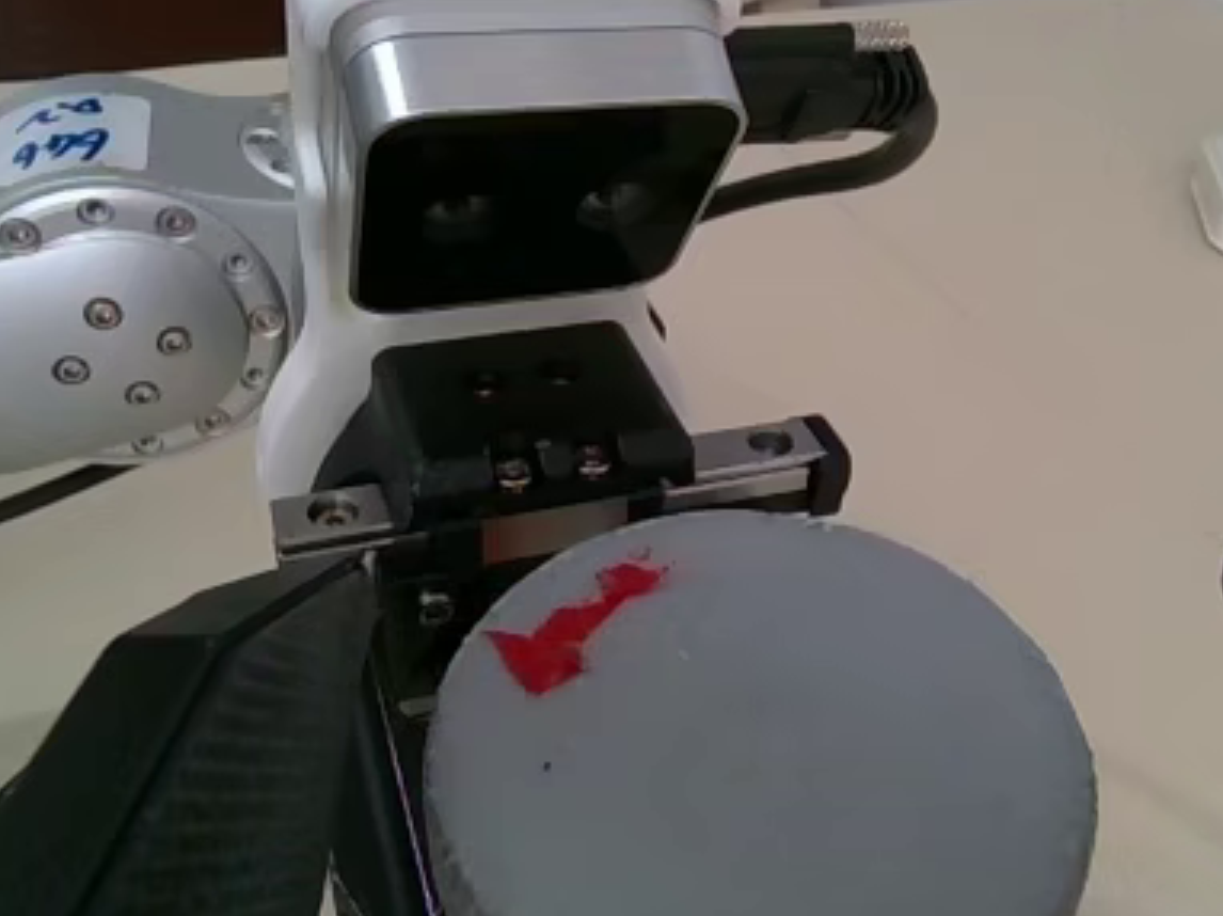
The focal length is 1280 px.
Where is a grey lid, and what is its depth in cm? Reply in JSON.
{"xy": [766, 751], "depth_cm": 9.1}
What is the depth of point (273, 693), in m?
0.078
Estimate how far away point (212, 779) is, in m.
0.070
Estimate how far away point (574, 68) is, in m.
0.130
